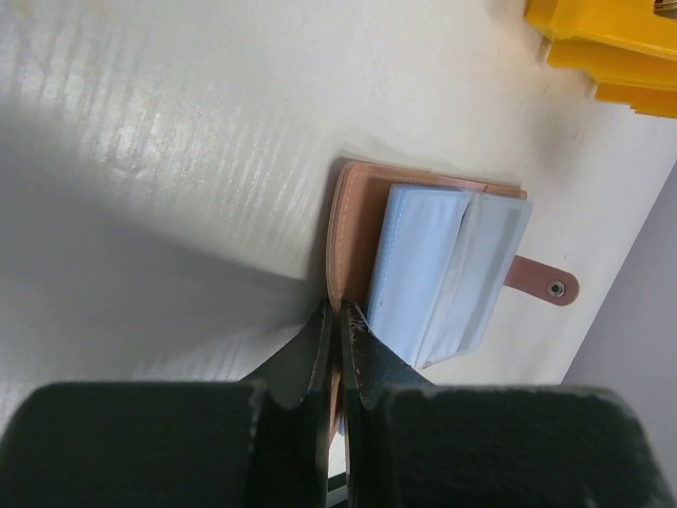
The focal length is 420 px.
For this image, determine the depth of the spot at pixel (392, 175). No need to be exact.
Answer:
That's 14 cm.
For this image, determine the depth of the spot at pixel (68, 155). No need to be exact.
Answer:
That's 8 cm.
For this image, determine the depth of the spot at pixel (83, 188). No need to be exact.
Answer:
That's 8 cm.
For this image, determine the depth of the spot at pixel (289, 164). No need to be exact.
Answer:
That's 12 cm.
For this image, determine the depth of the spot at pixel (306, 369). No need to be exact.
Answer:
That's 8 cm.
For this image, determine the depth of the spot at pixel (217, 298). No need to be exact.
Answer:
That's 12 cm.
